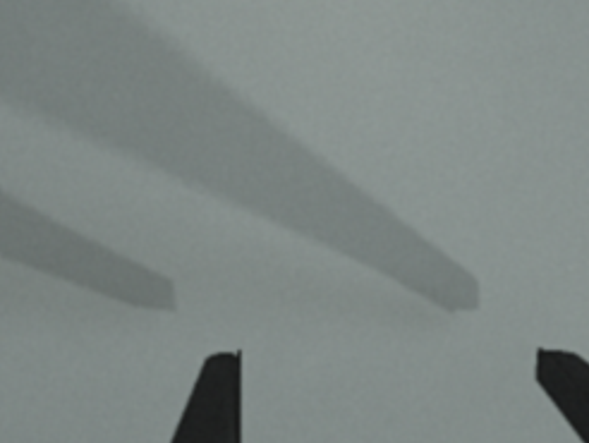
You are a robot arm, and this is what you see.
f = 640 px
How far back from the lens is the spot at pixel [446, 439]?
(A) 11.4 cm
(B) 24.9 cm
A

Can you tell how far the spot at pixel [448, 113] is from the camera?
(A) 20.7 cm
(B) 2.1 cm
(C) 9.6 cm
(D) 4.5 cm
C

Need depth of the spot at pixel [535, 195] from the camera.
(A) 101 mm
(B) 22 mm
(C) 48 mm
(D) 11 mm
A

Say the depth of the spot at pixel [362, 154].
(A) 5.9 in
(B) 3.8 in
B

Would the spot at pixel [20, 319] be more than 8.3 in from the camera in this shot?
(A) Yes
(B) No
B

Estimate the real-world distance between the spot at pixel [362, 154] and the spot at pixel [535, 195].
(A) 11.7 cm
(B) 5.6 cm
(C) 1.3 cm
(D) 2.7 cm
D

